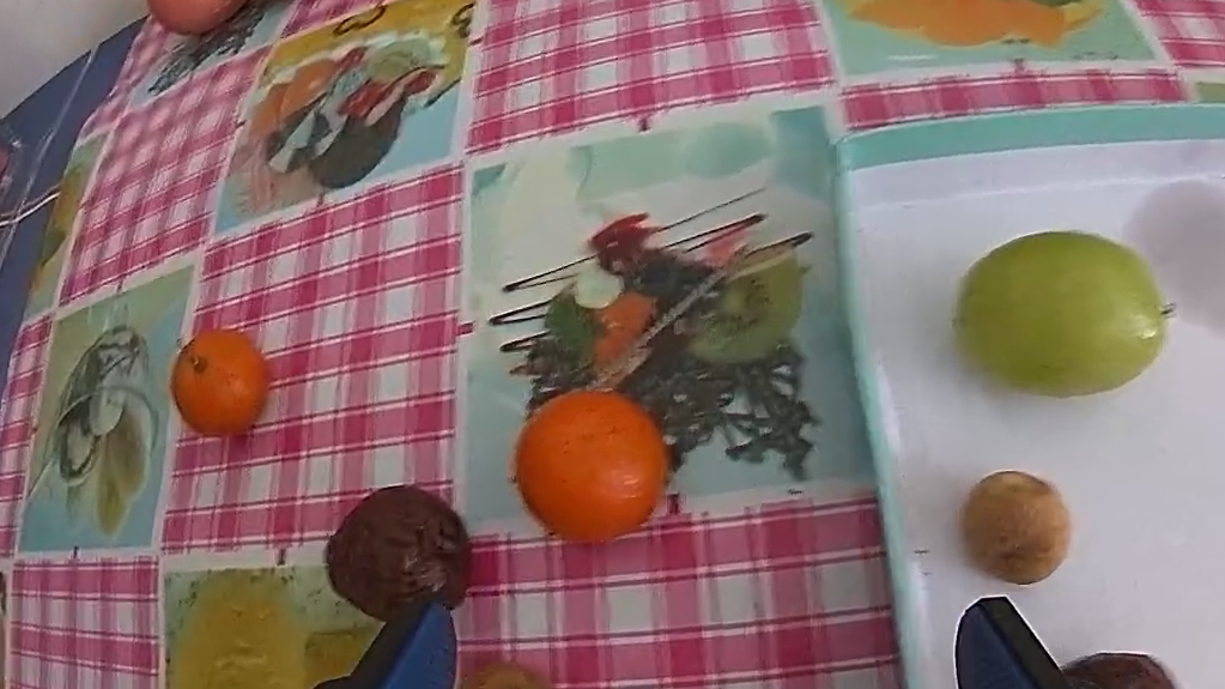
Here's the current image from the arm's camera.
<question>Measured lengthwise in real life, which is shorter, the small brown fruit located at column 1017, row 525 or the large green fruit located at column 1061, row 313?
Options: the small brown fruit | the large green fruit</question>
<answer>the small brown fruit</answer>
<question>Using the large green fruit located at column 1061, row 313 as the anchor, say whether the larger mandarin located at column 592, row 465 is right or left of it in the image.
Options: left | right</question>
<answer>left</answer>
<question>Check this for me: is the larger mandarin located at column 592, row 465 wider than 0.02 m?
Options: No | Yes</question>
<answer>Yes</answer>
